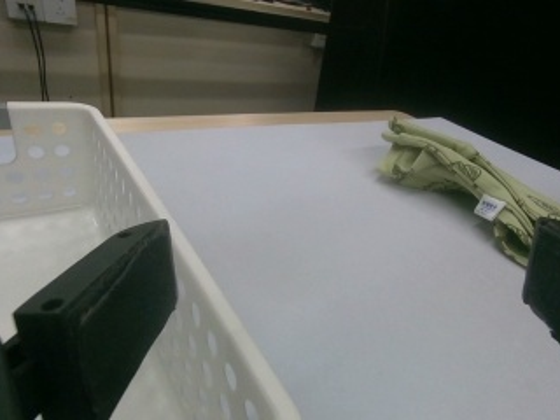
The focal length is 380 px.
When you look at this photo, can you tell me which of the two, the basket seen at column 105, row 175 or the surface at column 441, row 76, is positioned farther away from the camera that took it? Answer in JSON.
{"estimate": "surface at column 441, row 76"}

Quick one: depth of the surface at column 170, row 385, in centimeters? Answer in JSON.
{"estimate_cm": 18.1}

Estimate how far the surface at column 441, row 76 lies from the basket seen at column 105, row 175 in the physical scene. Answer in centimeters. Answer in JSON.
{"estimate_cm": 109.2}

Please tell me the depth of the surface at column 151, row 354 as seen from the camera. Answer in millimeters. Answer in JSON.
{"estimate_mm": 194}

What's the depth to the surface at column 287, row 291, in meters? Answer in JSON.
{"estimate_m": 0.250}

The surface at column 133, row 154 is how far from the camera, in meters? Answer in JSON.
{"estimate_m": 0.370}

